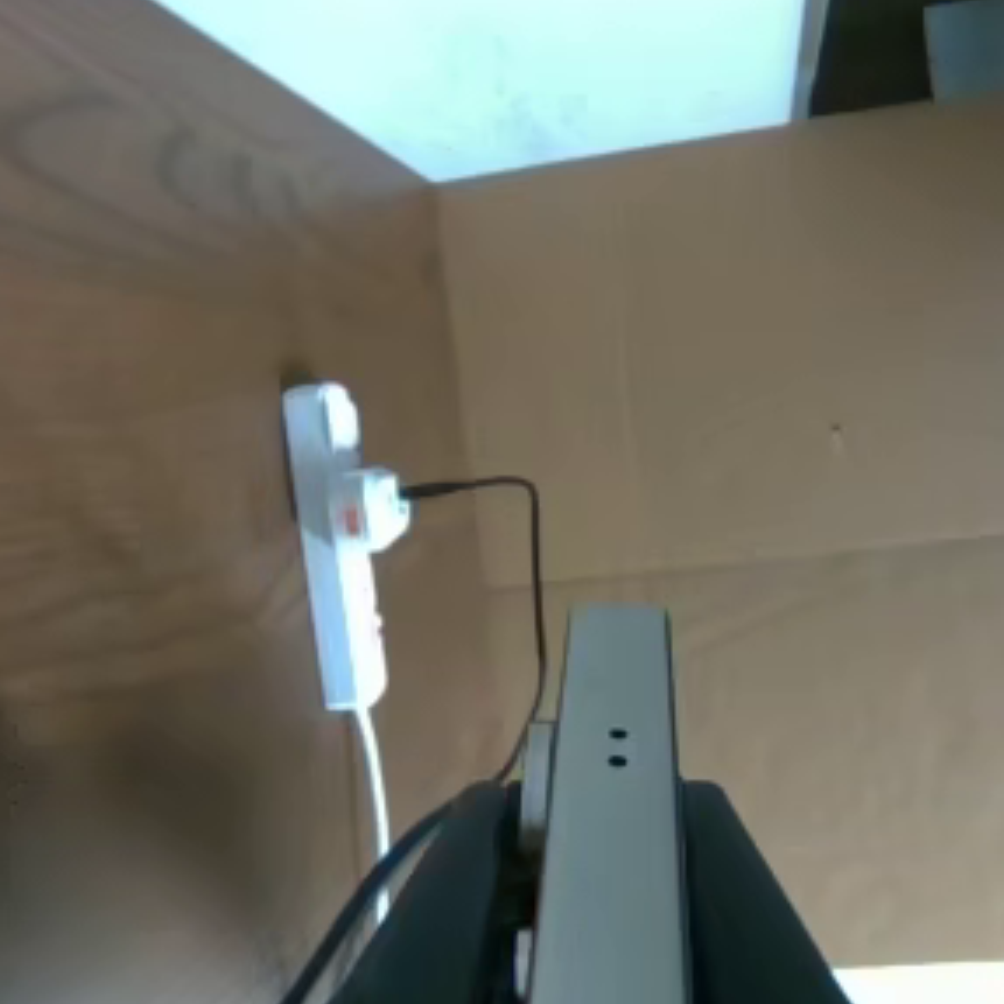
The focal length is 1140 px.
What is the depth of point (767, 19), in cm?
75.2
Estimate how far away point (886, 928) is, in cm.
107.8
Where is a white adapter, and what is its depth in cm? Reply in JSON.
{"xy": [351, 505], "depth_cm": 69.1}
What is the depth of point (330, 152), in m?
0.860
